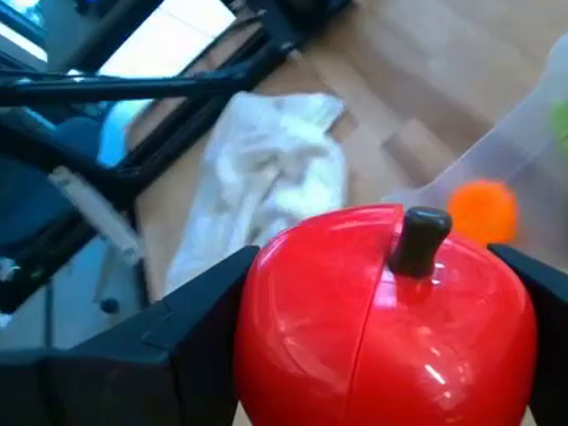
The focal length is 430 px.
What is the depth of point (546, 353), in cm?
7.8
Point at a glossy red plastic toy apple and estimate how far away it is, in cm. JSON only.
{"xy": [385, 315], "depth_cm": 7.0}
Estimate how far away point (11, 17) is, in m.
2.057
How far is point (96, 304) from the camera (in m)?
1.751
